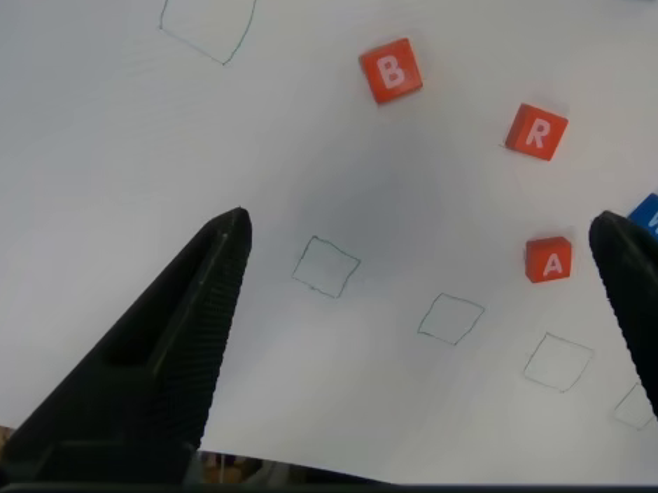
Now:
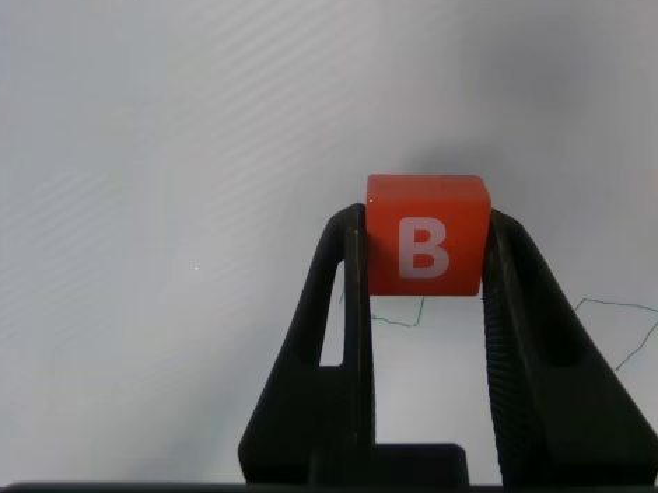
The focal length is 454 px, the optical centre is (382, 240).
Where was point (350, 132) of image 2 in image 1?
[326, 168]
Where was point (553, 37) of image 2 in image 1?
[442, 142]
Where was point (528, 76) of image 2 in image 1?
[427, 158]
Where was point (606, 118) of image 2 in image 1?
[463, 188]
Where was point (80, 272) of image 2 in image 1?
[109, 225]
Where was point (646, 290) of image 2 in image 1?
[475, 292]
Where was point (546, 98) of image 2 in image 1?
[435, 172]
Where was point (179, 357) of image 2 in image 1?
hidden
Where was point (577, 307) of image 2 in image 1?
[436, 297]
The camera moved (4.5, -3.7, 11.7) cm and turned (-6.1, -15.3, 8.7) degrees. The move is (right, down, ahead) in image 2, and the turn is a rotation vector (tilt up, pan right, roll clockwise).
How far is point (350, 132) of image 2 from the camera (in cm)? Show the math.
Same point in image 1: (326, 168)
Lens distortion: small
Corrected for the turn = (326, 168) rotated by (6.1, 15.3, -8.7) degrees = (433, 118)
Parallax in x = 433 - 350 = 83 px
Pixels from centre = 433 - 382 = 51 px
Depth = (focal length × move right - pixels from centre × move ahead) / parallax = (454 × 4.5 - 51 × 11.7) / 83 = (2043 - 596.7) / 83 = 1446.3 / 83 = 17.4 cm
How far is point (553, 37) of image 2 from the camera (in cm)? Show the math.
Same point in image 1: (442, 142)
Lens distortion: small
Corrected for the turn = (442, 142) rotated by (6.1, 15.3, -8.7) degrees = (555, 62)
Parallax in y = 62 - 37 = 25 px
Pixels from centre = 62 - 240 = -178 px
Depth = (focal length × move down - pixels from centre × move ahead) / parallax = (454 × (-3.7) - (-178) × 11.7) / 25 = (-1679.8 - (-2082.6)) / 25 = 402.8 / 25 = 16.1 cm
